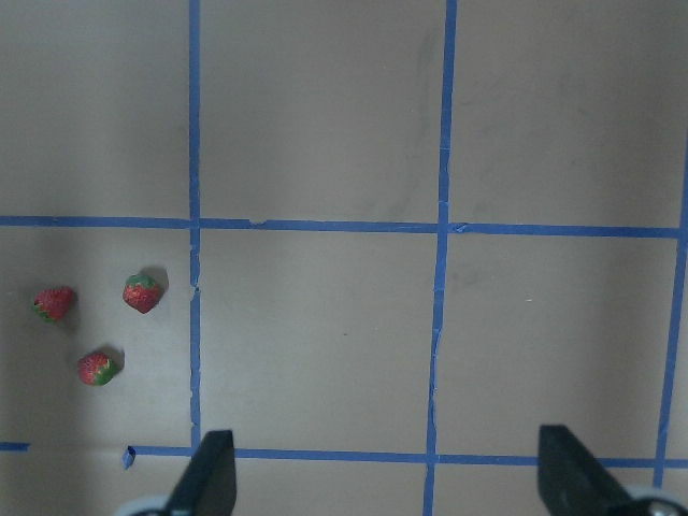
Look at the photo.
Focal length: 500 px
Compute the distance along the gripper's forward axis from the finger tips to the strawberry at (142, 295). 307 mm
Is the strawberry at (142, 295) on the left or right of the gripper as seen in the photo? left
